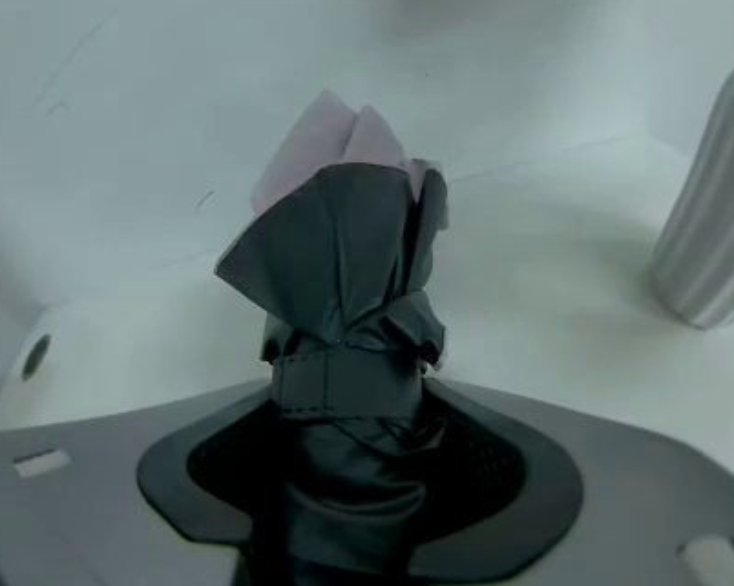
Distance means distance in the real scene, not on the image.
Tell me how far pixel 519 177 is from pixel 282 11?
0.19 metres

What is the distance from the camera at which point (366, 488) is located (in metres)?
0.08

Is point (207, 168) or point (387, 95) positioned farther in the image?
point (207, 168)

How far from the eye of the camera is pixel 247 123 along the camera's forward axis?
0.482 ft

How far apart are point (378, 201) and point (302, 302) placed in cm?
4.5

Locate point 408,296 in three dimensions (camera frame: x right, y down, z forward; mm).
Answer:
(15, 1, 98)

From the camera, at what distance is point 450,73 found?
135mm

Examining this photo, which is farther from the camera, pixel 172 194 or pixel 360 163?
pixel 172 194

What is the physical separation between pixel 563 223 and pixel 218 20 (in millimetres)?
238

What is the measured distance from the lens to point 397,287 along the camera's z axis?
9.7 centimetres

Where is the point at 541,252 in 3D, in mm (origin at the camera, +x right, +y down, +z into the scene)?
(97, -20, 139)

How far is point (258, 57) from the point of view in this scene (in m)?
0.12

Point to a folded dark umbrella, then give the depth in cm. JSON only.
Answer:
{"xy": [346, 260], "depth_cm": 9.3}

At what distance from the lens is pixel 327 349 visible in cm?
9.1

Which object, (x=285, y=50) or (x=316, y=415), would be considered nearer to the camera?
(x=316, y=415)

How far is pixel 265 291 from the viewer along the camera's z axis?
0.303 feet

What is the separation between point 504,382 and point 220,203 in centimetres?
21.7

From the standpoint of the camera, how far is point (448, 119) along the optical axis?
158 mm
